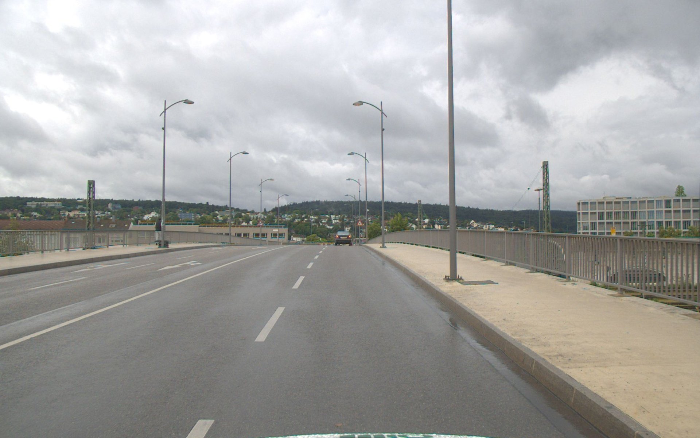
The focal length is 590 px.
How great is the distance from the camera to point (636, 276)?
33.0 ft

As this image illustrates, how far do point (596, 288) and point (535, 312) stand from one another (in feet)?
10.2

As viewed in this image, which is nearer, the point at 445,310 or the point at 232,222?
the point at 445,310

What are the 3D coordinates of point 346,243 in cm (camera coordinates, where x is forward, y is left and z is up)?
(5728, 94, -259)

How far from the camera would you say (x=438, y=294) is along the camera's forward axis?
1115 cm

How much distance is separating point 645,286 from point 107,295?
9446 millimetres

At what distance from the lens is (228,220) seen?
58.0 metres

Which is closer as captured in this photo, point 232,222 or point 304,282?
point 304,282

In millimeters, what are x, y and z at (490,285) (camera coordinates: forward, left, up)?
(10733, -2454, -1226)

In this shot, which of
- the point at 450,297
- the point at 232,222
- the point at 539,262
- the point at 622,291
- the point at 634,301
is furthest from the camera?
the point at 232,222

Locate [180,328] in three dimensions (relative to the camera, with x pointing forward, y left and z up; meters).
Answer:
(6.83, 2.04, -1.25)

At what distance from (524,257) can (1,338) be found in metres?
13.0

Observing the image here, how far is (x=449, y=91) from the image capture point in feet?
45.5

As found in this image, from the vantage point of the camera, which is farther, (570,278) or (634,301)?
(570,278)

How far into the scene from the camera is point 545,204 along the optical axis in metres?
49.4

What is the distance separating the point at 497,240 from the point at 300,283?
8.38 m

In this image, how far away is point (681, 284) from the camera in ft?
28.3

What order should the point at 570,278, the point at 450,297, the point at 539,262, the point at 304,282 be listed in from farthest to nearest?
the point at 539,262
the point at 304,282
the point at 570,278
the point at 450,297

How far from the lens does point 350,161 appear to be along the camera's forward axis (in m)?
58.4

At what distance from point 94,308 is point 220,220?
164ft

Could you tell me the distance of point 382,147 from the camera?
36.5m

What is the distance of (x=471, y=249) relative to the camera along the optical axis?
22678 millimetres

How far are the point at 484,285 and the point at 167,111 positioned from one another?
97.8 ft
